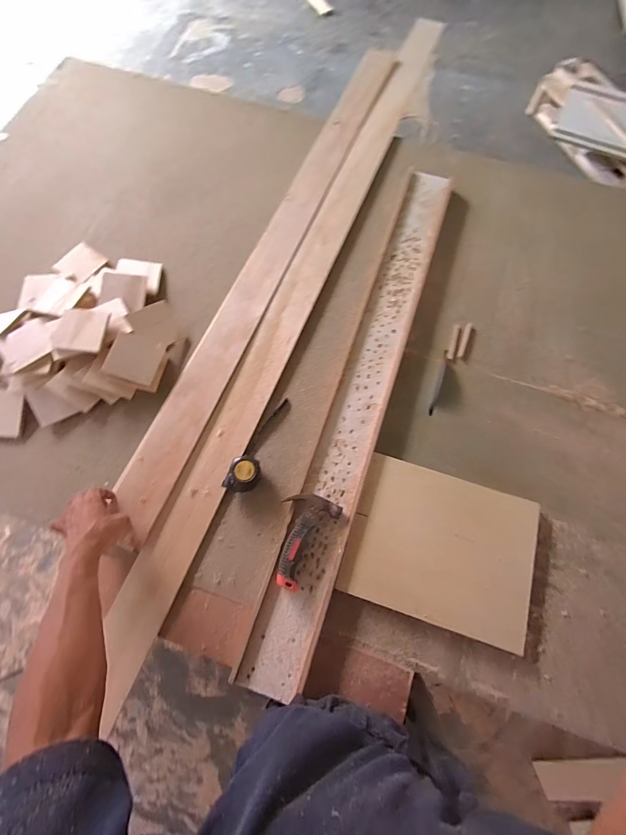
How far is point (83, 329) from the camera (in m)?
0.70
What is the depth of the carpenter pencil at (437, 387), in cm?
74.3
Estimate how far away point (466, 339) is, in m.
0.78
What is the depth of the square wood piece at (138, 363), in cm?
70.8
